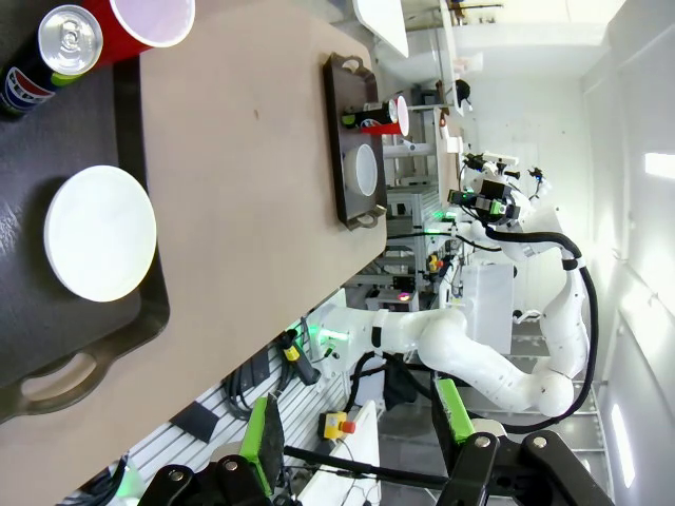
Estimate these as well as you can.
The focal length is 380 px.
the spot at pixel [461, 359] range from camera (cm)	83
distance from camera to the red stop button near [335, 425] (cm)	105
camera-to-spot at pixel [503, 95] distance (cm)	400
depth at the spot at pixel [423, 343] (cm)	88
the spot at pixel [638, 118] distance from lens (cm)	264
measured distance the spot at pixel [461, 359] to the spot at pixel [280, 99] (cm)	67
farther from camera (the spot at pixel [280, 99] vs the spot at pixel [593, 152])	spot at pixel [593, 152]
